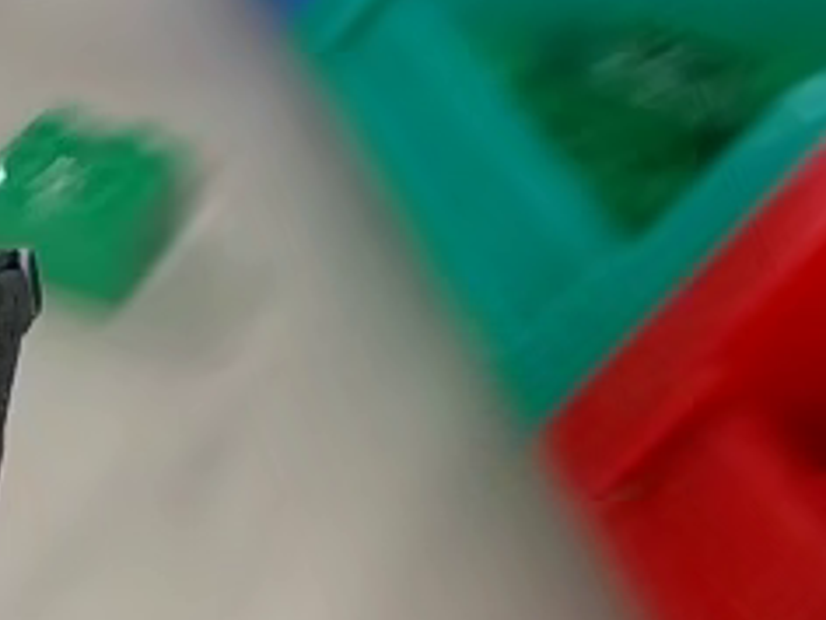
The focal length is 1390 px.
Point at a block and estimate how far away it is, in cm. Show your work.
Location: (85, 194)
Edges: (0, 151), (164, 244)
Apparent size = √((164 - 0)² + (244 - 151)²) = 189 px
True size ≈ 3.5 cm
Distance from the camera = focal length × true size / apparent size = 1390 × 3.5 / 189 = 25.7 cm
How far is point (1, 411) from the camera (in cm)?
9.3
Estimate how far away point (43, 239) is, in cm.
24.8
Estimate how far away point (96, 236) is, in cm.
24.8
